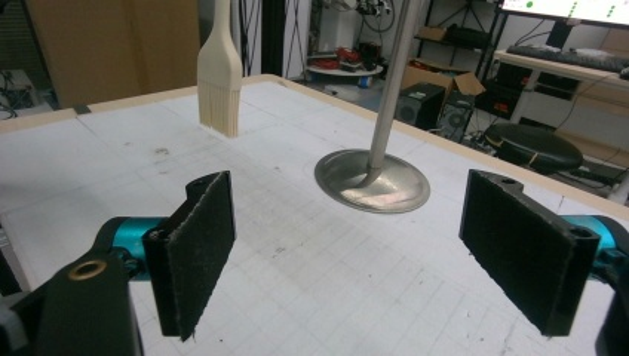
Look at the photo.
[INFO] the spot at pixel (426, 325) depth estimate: 24.5 cm.
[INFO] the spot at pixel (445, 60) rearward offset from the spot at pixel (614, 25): 203.5 cm.
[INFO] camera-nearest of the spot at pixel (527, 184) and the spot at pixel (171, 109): The spot at pixel (527, 184).
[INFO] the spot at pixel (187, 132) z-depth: 48.1 cm.
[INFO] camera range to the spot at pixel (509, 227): 8.1 cm.
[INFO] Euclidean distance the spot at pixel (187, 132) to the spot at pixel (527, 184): 49.4 cm.
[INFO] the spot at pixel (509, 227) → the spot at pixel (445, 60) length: 366.4 cm.
